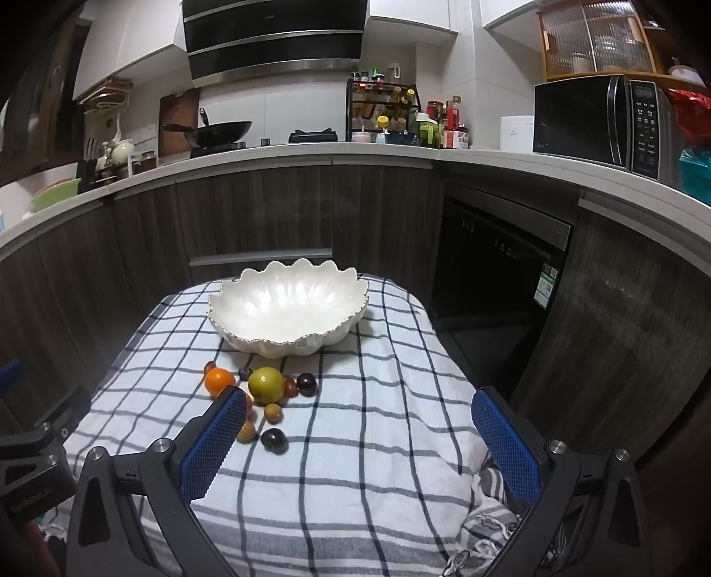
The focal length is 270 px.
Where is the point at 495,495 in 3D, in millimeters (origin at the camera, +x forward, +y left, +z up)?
(203, -137, -192)

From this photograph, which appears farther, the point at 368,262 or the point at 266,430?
the point at 368,262

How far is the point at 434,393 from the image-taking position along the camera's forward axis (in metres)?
0.334

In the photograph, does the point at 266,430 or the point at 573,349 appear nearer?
the point at 266,430

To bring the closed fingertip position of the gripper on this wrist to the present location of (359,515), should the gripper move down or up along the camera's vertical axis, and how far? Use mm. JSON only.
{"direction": "down", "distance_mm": 156}

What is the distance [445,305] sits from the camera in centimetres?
97.9

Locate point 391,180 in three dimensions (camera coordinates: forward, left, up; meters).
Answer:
(0.875, -0.110, 0.434)

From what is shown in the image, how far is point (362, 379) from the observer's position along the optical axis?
367mm

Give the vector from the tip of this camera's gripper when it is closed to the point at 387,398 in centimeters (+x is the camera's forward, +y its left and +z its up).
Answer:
(20.5, -3.4, -8.1)

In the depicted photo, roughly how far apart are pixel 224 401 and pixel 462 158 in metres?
0.807

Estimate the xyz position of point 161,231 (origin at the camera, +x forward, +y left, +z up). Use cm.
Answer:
(83.7, 76.9, 29.2)

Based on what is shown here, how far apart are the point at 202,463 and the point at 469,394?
33.4 cm

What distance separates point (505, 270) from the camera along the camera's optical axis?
586 millimetres

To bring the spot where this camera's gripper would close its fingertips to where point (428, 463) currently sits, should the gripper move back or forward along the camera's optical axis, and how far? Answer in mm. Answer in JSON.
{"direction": "forward", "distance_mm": 103}

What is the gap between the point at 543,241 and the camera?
0.436 metres

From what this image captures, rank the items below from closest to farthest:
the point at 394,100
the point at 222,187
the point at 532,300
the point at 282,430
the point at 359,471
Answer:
the point at 359,471, the point at 282,430, the point at 532,300, the point at 222,187, the point at 394,100

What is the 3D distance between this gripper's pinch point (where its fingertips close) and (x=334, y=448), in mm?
186

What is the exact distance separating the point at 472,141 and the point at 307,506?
1171 millimetres

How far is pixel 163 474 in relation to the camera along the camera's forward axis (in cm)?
4.9

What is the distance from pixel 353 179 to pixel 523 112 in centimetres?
80.0

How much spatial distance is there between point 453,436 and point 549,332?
0.325 metres

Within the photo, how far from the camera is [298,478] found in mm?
235

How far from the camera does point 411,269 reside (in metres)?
1.063

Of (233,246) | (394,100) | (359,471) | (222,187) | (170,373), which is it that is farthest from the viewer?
(394,100)

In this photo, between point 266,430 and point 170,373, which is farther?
point 170,373

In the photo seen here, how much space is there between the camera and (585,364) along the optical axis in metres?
0.337

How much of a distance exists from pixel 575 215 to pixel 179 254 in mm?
1212
